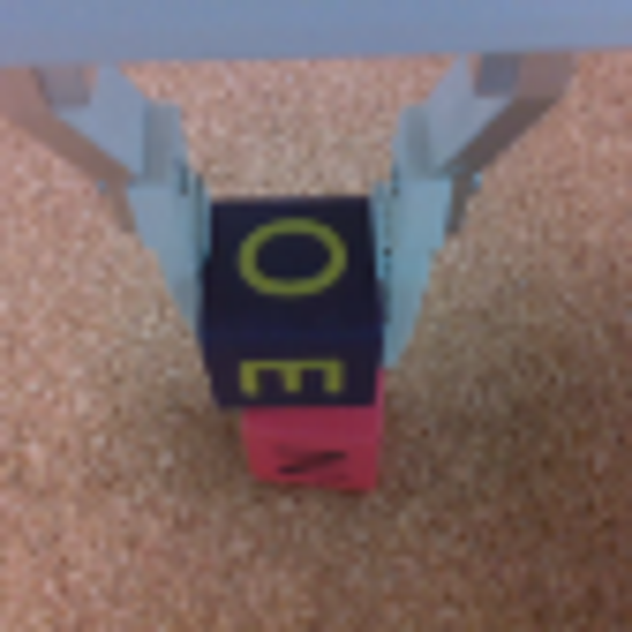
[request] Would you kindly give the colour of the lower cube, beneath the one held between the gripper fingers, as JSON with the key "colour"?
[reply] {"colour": "reddish-pink"}
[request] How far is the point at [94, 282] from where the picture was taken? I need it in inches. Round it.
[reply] 10 in
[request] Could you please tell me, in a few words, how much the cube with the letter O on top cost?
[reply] Can't tell from the photo.
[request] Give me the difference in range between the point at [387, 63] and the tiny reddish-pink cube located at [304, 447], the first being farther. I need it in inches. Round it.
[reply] 5 in
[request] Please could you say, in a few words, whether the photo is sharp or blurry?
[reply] Rather blurry, low detail.
